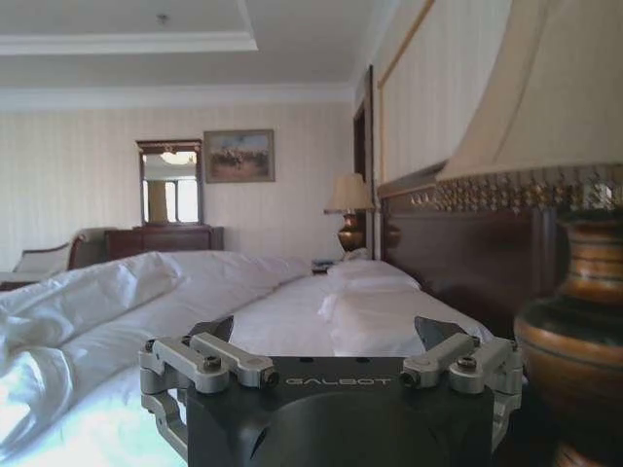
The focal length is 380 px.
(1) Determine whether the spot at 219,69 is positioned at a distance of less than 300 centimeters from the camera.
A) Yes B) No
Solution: B)
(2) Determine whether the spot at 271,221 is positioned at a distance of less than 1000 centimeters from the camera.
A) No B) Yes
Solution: B)
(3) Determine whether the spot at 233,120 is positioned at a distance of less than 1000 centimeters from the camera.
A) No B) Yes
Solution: B)
